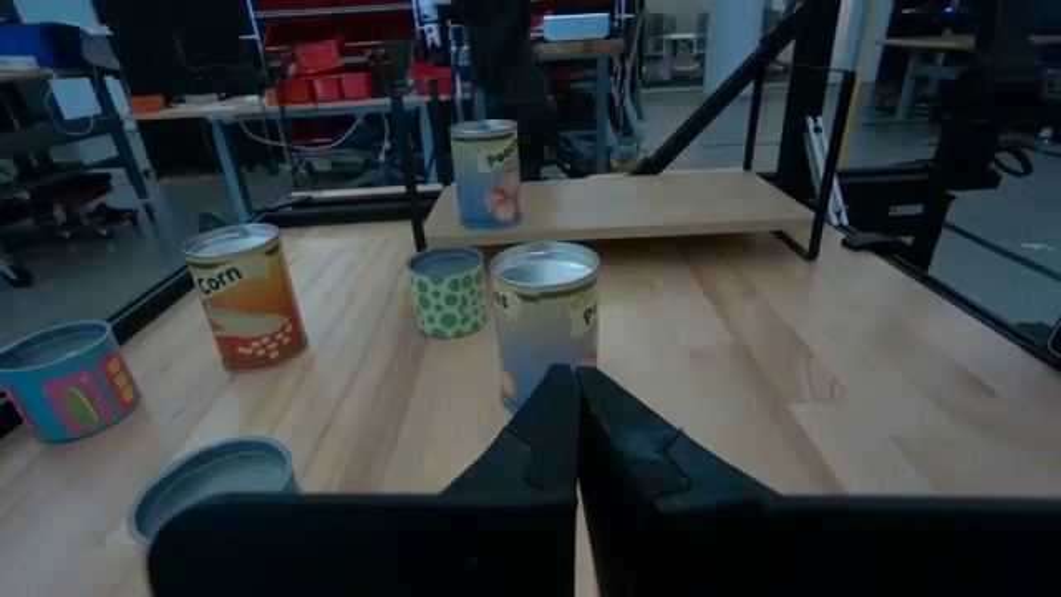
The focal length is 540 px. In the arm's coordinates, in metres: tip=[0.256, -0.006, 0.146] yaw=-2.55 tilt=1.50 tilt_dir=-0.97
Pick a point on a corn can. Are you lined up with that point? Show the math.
Corn can: pixel (244, 297)
Going straight down, the gripper lands: below the picture
Gap right in the picture ≈ -0.234 m
Gap up in the picture ≈ 0.274 m
Picture right, in the arm's axes = (cos(yaw), sin(yaw)) = (cos(-2.55), sin(-2.55)) = (-0.830, -0.558)
Picture up, in the arm's axes = (-sin(yaw), cos(yaw)) = (0.558, -0.830)
Move = gap right · picture right + gap up · picture up = -0.234 · (-0.830, -0.558) + 0.274 · (0.558, -0.830) = (0.347, -0.097) m
New position = tip + move = (0.256, -0.006) + (0.347, -0.097) = (0.603, -0.103) m
Distance to move = √(0.347² + (-0.097)²) = 0.360 m
Lined up (within 0.02 m)? 0.360 ≥ 0.02, so no
